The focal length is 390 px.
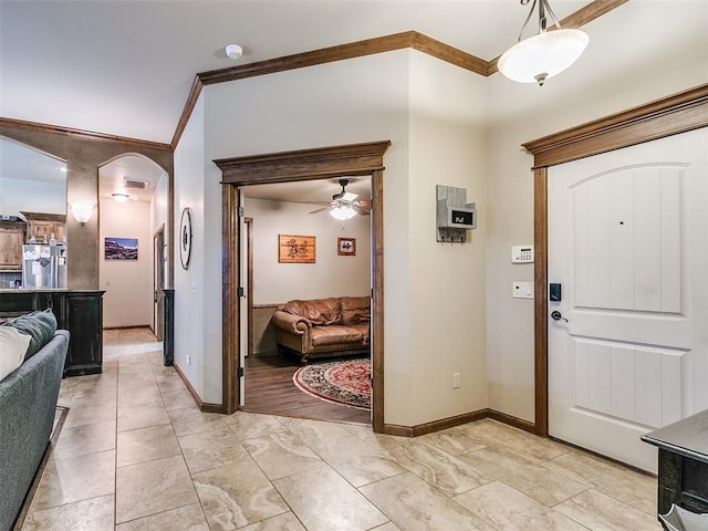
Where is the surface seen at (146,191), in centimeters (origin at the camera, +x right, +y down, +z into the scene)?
(-423, -150, 804)

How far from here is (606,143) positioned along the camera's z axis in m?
2.56

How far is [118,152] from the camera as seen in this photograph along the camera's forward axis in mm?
5188

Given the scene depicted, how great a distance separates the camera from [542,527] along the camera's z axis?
6.22 feet

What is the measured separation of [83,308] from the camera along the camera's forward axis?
4.71m

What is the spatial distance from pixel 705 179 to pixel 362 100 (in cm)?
223

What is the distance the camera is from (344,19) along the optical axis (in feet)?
9.15

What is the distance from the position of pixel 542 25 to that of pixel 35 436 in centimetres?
341

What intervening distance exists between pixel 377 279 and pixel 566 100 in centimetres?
186

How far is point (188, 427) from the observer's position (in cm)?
316

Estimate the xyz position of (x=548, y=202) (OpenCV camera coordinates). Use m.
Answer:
(1.44, -0.46, 2.92)

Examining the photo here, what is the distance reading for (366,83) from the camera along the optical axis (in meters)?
3.07

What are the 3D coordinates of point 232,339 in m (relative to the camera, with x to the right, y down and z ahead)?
(-1.06, 0.64, 3.45)

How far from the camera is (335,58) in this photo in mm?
3174

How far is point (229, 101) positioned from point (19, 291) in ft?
10.7

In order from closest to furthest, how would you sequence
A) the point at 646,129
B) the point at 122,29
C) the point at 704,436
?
the point at 704,436
the point at 646,129
the point at 122,29

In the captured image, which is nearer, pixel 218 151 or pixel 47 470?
pixel 47 470

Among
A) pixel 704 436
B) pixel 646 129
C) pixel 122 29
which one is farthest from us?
pixel 122 29

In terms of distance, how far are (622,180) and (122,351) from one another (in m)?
6.81

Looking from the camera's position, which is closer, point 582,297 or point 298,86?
point 582,297

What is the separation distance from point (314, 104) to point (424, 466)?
2.80 meters

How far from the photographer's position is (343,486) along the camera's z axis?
2.27 m
